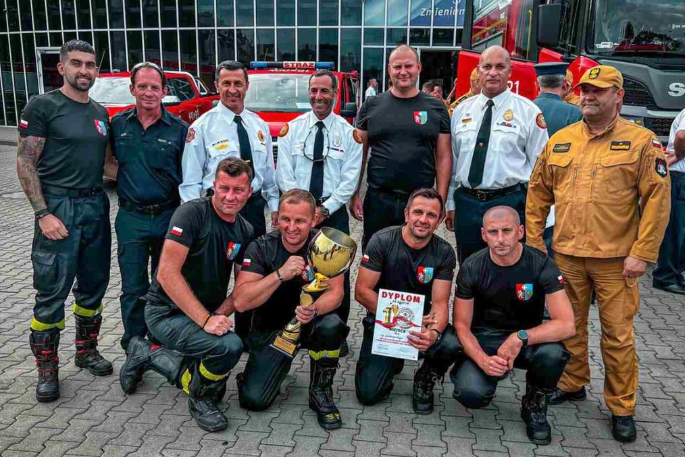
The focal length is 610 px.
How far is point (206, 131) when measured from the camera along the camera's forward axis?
4.29m

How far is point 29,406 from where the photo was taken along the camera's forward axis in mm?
3803

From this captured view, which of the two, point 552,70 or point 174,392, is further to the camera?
point 552,70

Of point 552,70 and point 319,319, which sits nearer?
point 319,319

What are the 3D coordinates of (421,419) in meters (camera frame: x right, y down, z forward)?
(0.48, 1.16, 3.75)

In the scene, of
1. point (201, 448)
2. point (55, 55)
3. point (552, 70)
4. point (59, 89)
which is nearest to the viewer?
point (201, 448)

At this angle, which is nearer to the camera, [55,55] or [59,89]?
[59,89]

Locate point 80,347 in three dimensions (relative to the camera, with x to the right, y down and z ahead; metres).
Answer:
(-1.81, 0.83, 4.27)

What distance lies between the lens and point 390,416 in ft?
12.4

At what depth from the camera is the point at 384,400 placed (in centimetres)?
396

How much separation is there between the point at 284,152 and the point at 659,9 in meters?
4.68

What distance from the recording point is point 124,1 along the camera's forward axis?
22365 mm

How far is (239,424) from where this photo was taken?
144 inches

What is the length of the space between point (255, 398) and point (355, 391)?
2.27ft

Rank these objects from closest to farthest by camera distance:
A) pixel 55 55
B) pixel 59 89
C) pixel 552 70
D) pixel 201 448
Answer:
1. pixel 201 448
2. pixel 59 89
3. pixel 552 70
4. pixel 55 55

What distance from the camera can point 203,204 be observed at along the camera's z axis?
3763mm

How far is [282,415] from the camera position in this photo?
377 cm

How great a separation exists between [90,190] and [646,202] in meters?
3.37

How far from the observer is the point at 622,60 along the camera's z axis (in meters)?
6.61

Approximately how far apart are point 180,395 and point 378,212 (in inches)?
72.8

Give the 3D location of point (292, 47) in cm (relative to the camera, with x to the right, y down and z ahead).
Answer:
(-175, -638, 2162)

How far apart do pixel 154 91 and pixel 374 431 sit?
2.57m

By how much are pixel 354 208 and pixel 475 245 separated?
37.8 inches
